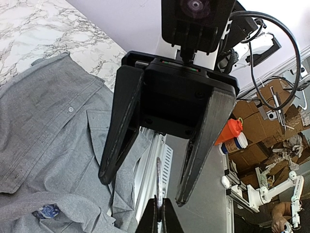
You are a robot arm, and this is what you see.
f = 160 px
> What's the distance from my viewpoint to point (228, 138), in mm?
The estimated depth of point (228, 138) from the camera is 747mm.
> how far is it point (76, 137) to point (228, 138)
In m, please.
Going straight from point (76, 137) to point (228, 138) covers 0.684m.
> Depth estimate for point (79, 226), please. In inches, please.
The range from the camera to point (79, 226) is 8.0in.
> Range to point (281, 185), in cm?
Along the camera's viewing axis, point (281, 185) is 70.6cm out.
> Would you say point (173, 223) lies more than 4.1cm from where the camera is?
Yes.
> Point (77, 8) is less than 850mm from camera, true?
Yes.
